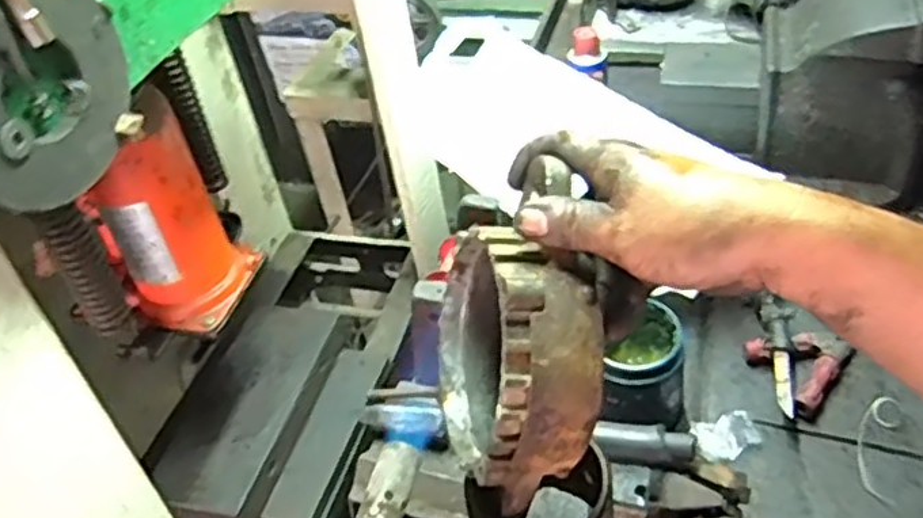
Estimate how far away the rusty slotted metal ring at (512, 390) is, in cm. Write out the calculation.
Endpoints: (510, 227), (510, 515)
True size ≈ 16.8 cm
Size in pixels = 515 − 227 = 288 px
Focal length ≈ 820 px
Distance from the camera = focal length × true size ÷ size in pixels = 820 × 16.8 ÷ 288 = 47.8 cm
